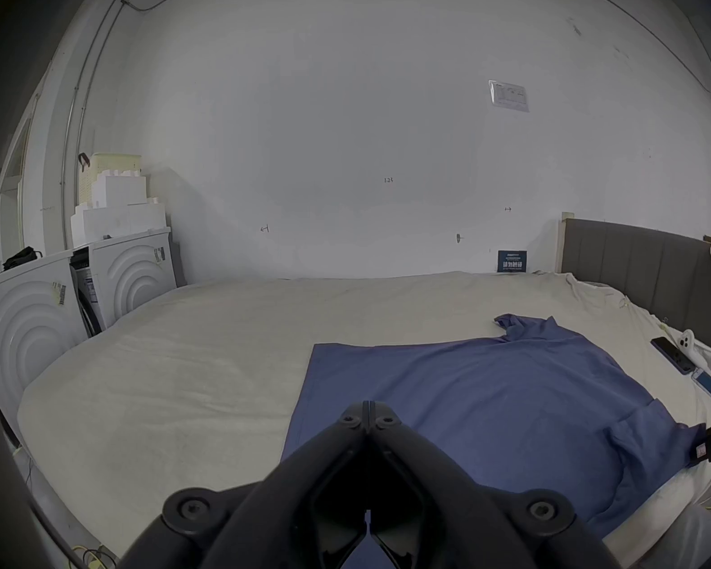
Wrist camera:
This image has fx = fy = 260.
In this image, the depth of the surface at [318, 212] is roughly 48 in.
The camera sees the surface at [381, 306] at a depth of 31 in.
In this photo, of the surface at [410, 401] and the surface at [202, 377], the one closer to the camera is the surface at [410, 401].
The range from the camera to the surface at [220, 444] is 11 in.
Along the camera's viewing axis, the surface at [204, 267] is 54 in out.
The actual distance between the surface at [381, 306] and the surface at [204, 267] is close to 45 in.
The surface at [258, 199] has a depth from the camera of 48 in.
